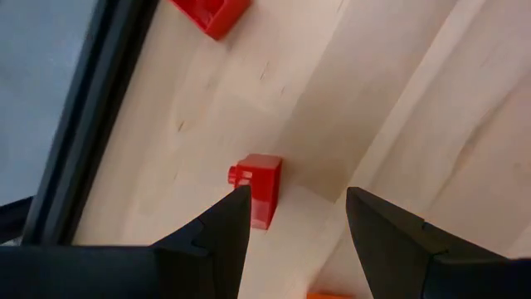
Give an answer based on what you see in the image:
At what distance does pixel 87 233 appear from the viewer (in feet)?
0.629

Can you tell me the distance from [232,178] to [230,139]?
3.1 cm

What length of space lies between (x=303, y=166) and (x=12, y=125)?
813 millimetres

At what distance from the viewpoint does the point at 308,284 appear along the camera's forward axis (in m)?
0.169

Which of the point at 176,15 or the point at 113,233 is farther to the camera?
the point at 113,233

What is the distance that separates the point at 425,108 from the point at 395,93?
0.018 metres

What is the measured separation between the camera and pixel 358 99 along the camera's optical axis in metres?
0.148

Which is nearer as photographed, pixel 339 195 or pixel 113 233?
pixel 339 195

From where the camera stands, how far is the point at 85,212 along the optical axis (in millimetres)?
190

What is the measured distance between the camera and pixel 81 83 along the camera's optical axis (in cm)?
16.0

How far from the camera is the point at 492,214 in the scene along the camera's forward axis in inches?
5.71

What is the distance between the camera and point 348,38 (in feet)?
0.471

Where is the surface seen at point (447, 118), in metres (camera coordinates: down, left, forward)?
(-0.018, -0.096, 0.142)

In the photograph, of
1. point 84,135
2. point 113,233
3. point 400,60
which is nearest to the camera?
point 400,60

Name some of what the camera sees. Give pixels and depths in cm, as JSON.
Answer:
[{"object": "red block", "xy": [262, 186], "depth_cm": 13.5}]

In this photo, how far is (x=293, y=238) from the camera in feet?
0.545

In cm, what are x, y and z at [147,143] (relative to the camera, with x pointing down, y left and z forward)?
(-0.5, 7.7, 17.3)
